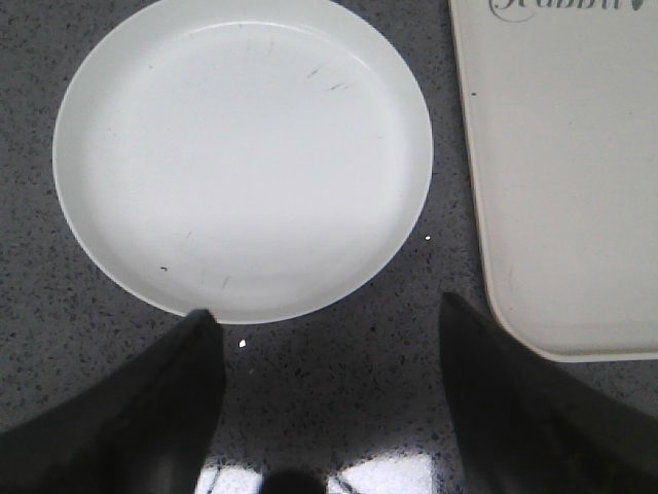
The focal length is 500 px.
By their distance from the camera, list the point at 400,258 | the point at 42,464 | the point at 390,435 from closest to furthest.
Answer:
1. the point at 42,464
2. the point at 390,435
3. the point at 400,258

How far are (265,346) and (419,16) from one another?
0.210 m

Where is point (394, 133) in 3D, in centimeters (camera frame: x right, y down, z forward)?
(3.5, -4.9, 27.1)

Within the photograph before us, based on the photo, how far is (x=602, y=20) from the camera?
306mm

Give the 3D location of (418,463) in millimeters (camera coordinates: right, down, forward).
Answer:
(39, 105, 224)

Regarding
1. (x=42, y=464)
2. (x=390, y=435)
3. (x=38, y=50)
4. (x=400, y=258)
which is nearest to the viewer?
(x=42, y=464)

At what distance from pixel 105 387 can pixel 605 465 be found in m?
0.072

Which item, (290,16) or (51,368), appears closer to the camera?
(51,368)

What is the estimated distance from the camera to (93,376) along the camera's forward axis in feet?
0.752

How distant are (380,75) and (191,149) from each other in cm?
10.9

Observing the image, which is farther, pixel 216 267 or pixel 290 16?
pixel 290 16

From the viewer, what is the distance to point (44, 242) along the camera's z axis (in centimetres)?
24.8

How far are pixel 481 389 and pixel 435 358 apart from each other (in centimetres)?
14.9

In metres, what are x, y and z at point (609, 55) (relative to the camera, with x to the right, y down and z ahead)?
(0.164, -0.099, 0.299)

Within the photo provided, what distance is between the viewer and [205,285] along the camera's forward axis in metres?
0.242

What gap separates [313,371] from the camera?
0.234m

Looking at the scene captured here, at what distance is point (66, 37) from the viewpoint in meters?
0.284

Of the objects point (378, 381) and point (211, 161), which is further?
point (211, 161)

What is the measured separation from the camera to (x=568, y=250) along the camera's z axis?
260 mm

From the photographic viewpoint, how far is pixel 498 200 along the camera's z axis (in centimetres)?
26.6

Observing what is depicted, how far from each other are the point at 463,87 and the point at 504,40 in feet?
0.162

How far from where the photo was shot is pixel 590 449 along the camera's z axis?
6.4cm

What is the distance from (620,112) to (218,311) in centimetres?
24.5
